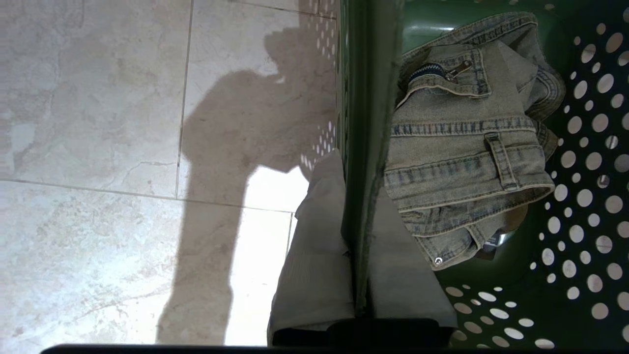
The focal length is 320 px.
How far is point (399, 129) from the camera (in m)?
0.32
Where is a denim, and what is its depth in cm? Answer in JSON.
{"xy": [472, 145], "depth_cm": 30.9}
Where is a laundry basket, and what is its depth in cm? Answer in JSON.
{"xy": [540, 298], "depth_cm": 32.0}
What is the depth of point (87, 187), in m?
0.56
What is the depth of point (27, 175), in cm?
55.4
